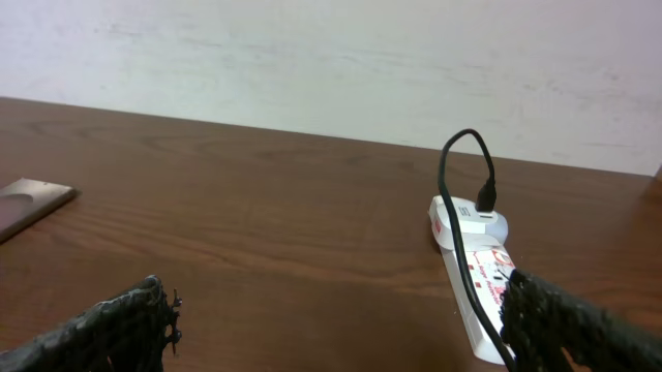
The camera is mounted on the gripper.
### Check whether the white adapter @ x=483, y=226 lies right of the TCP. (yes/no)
Yes.

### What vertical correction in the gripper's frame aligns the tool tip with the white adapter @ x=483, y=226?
Down by 4.1 in.

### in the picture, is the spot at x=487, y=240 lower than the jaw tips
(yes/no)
No.

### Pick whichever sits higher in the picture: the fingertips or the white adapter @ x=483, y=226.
The white adapter @ x=483, y=226.

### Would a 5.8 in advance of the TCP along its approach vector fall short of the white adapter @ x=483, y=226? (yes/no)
Yes.

